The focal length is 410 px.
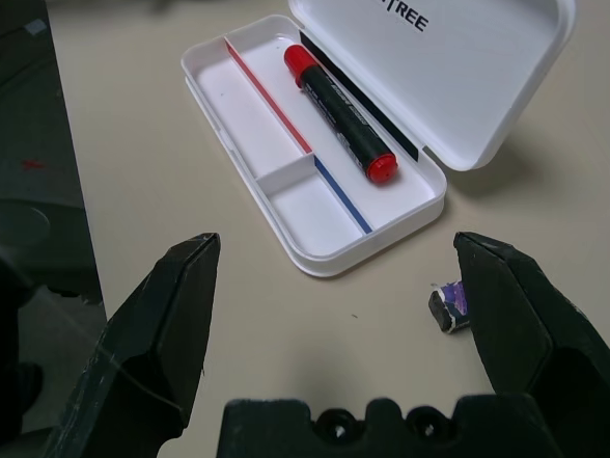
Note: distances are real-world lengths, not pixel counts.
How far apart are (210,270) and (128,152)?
17.4 cm

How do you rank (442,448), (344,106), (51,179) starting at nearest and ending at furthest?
(442,448) < (344,106) < (51,179)

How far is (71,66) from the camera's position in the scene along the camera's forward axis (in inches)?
11.98

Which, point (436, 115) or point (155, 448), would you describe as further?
point (436, 115)

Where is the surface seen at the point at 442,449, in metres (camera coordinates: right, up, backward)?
(0.019, -0.030, -0.056)

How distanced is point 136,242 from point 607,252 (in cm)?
22.8

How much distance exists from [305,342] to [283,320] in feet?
0.046

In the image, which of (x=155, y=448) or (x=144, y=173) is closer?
(x=155, y=448)

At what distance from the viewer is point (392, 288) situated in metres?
0.184

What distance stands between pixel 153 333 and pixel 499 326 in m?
0.076

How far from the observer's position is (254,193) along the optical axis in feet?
0.710

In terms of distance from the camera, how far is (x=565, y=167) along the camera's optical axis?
0.209m

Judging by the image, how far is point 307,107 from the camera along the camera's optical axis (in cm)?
24.8

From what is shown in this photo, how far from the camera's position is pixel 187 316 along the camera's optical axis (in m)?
0.091

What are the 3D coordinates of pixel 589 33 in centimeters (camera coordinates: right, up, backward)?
(19.0, 13.0, -26.4)

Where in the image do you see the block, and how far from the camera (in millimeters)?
[451, 304], 165 millimeters

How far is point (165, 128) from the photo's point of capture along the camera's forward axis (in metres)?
0.257

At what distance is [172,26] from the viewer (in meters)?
0.322
